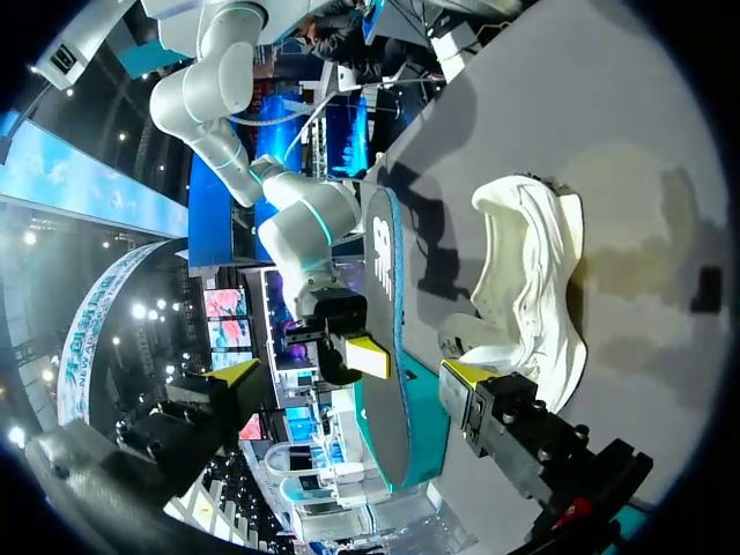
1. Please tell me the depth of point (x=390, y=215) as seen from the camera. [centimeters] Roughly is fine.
15
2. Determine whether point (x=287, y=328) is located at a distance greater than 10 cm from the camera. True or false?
true
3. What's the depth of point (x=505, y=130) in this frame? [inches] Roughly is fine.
10
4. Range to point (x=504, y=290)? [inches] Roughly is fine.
9
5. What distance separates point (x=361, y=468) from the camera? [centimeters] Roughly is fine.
391
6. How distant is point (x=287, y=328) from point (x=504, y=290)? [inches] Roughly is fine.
9
